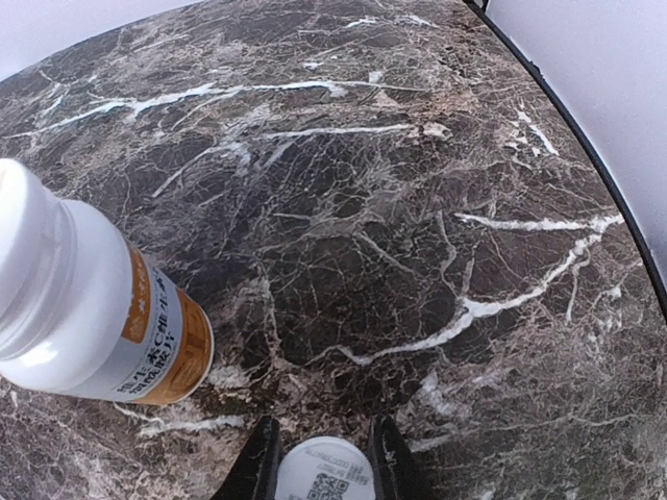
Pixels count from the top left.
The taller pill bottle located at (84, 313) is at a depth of 62mm.
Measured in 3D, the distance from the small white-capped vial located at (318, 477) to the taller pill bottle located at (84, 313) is 103mm.
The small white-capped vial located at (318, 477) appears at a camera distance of 117mm.
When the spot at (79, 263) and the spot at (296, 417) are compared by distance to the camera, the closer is the spot at (79, 263).
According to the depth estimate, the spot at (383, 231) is 162mm from the camera.
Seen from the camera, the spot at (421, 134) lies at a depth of 187mm.
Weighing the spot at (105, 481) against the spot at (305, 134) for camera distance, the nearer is the spot at (105, 481).
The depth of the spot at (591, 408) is 123mm.
